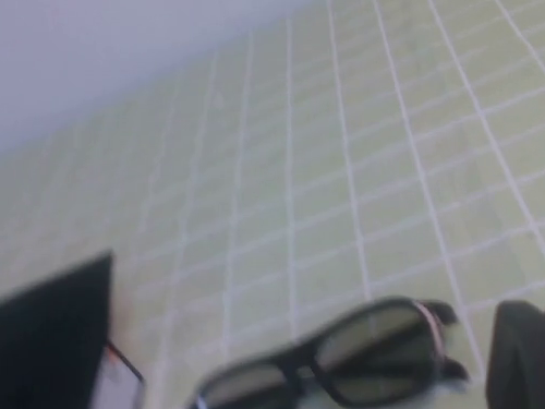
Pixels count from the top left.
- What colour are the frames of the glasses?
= The frames of the glasses are black.
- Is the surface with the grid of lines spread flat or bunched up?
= It is spread flat.
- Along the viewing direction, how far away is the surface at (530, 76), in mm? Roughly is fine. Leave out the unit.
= 471
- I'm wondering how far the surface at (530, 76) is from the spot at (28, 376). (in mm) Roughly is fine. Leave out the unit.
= 385
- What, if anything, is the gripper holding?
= Nothing
